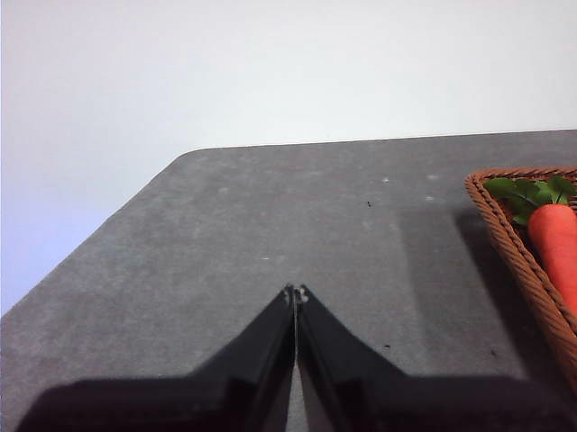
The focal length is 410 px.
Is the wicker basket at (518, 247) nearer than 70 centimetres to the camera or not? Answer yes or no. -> Yes
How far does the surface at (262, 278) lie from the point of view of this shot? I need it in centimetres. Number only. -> 38.9
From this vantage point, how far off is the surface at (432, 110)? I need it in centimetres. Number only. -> 72.2
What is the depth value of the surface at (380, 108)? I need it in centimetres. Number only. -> 72.8
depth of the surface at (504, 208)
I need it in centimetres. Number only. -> 41.2
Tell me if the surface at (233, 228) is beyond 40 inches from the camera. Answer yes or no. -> No
